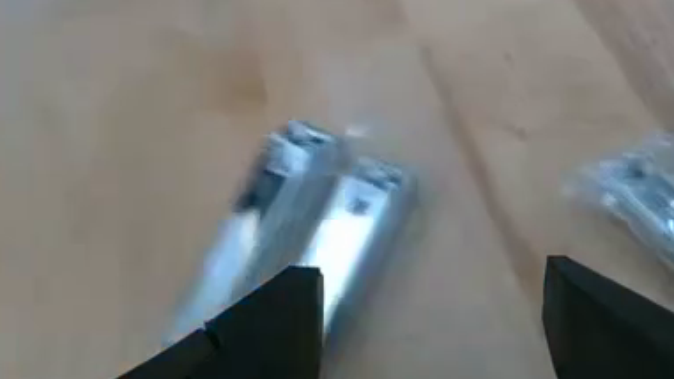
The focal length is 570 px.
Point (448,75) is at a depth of 6 in.
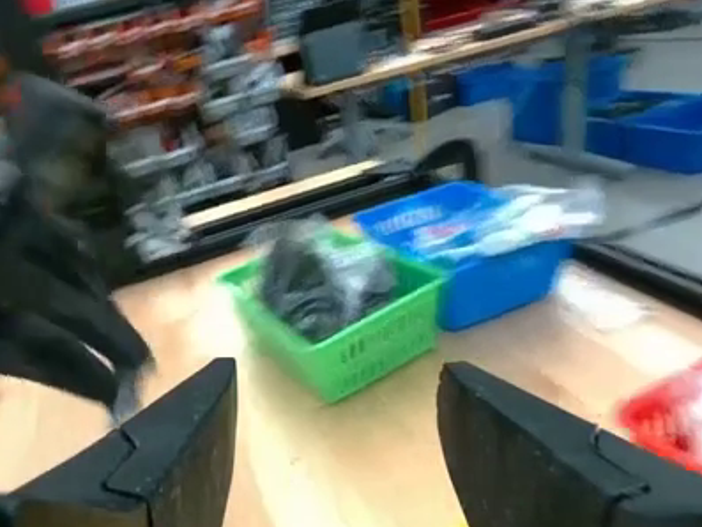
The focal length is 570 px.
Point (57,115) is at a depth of 8 in.
